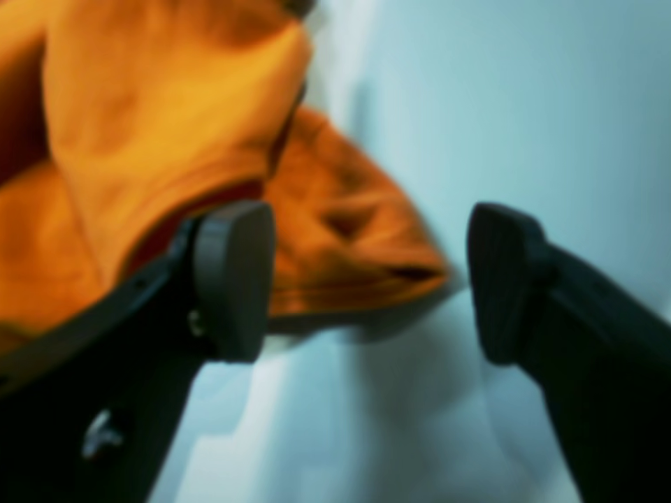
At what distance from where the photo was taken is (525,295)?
7.6 cm

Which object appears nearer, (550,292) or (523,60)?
(550,292)

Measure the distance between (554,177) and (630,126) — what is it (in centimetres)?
4.7

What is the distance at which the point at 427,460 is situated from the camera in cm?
13.0

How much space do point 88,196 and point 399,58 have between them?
0.517 feet

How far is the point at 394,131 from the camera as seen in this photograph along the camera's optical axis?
0.599 feet

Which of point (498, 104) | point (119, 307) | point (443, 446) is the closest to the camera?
point (119, 307)

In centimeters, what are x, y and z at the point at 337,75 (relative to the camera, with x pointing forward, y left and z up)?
(20.1, -0.2, 9.2)

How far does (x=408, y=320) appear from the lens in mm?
149

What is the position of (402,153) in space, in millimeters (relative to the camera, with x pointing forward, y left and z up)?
(177, -32, 46)

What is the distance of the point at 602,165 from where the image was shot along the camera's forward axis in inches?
6.33

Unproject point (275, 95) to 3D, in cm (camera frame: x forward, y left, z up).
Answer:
(15.5, 2.4, 6.2)

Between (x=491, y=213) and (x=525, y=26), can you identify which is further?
(x=525, y=26)

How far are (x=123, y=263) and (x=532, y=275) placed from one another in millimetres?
126

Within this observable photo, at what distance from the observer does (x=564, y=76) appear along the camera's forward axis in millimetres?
181

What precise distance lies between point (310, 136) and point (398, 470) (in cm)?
13.2

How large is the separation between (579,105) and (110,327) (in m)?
0.205

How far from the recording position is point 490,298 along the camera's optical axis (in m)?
0.092

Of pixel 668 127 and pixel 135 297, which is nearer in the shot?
pixel 135 297

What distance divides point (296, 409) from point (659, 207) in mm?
169

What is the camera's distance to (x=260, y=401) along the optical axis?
0.146m

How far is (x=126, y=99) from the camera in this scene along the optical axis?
15.8 centimetres

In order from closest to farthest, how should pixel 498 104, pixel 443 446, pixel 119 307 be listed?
pixel 119 307 → pixel 443 446 → pixel 498 104
